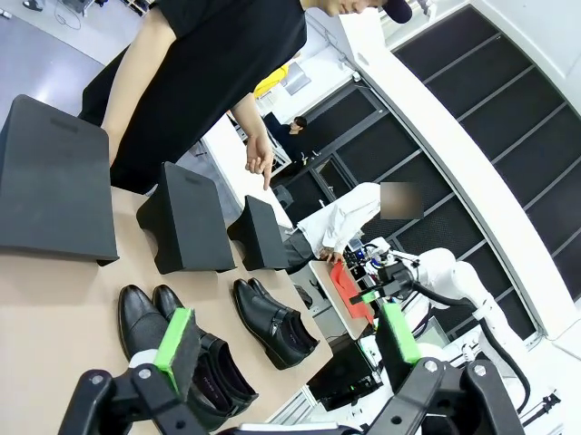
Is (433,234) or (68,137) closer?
(68,137)

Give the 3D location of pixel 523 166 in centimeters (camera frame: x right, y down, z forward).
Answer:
(302.6, -73.0, 347.9)

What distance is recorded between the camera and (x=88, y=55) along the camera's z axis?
100.84 inches

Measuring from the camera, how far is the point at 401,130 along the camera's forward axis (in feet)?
14.895

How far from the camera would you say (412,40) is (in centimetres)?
429.8

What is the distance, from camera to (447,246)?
4.142 meters

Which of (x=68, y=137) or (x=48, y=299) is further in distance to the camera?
(x=68, y=137)

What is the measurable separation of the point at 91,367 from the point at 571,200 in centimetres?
479.5

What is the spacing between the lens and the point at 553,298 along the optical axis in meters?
3.088

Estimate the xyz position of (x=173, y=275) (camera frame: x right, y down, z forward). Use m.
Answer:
(-0.250, 0.113, 0.673)

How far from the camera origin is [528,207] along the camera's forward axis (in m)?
3.405

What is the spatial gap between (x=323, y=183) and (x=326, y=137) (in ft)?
2.435

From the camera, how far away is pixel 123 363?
0.422m

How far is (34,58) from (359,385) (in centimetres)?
362.8

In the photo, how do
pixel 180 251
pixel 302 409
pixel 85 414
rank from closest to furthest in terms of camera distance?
pixel 85 414
pixel 180 251
pixel 302 409

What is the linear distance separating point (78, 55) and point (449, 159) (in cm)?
451.2

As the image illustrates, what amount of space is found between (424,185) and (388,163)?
0.620 meters

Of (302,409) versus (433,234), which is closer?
(302,409)

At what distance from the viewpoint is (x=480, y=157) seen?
12.424 feet

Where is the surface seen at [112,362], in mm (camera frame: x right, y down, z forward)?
(-262, 206, 406)

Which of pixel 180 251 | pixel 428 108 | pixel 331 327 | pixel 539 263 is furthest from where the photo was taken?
pixel 428 108

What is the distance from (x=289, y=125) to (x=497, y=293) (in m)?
3.865

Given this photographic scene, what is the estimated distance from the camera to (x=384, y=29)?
430.1 centimetres
